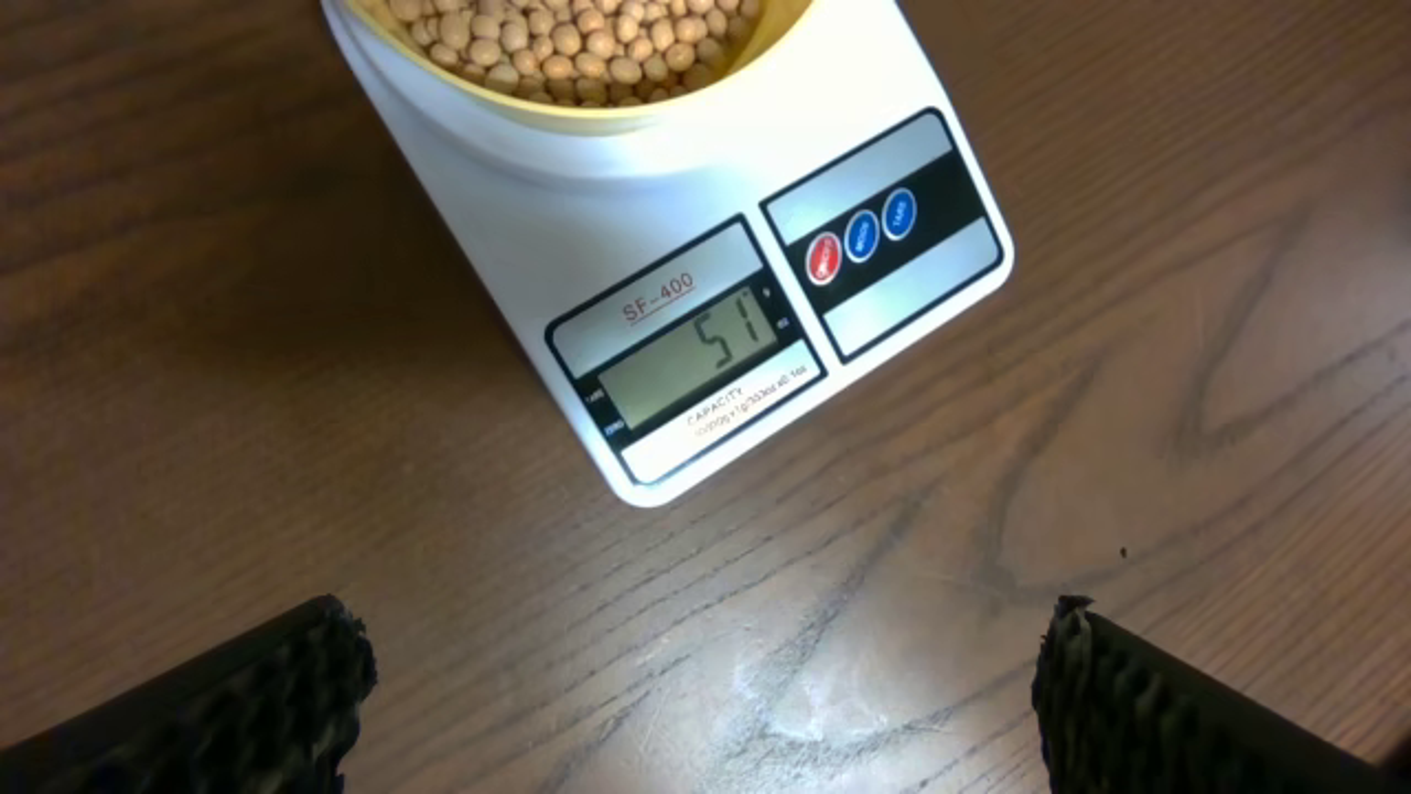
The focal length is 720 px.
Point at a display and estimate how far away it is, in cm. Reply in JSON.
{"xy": [717, 340], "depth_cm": 21.2}
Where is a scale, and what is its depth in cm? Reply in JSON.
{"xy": [722, 252], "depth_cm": 20.9}
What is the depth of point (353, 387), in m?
0.21
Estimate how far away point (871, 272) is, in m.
0.22
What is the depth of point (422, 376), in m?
0.21
